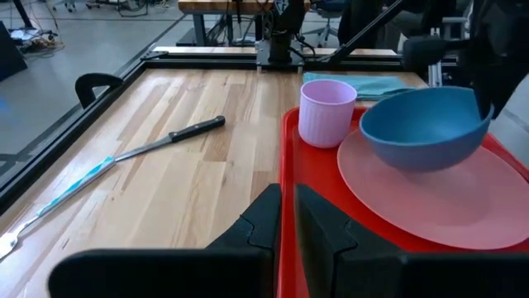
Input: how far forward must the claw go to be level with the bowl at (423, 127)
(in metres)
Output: 0.291 meters.
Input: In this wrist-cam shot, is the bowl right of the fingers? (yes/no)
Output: Yes.
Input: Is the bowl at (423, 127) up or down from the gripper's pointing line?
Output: Down.
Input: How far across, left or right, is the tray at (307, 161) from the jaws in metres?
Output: 0.055 meters to the right.
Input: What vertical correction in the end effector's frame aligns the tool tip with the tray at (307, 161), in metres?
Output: 0.104 meters down.
